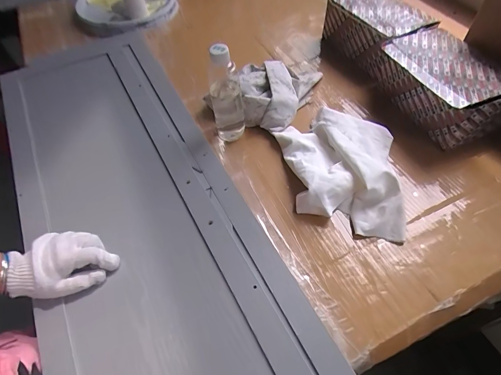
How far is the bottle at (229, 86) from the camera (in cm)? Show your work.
Edge pixels: (217, 42), (232, 141)
Real size ≈ 18.6 cm
Size in pixels = √((232 - 217)² + (141 - 42)²) = 100 px
Focal length ≈ 320 px
Distance = focal length · real size / size in pixels = 320 · 18.6 / 100 = 59.5 cm
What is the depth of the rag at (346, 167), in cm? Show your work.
Edge pixels: (354, 116), (354, 233)
Real size ≈ 21.5 cm
Size in pixels = 233 - 116 = 117 px
Distance = focal length · real size / size in pixels = 320 · 21.5 / 117 = 58.8 cm
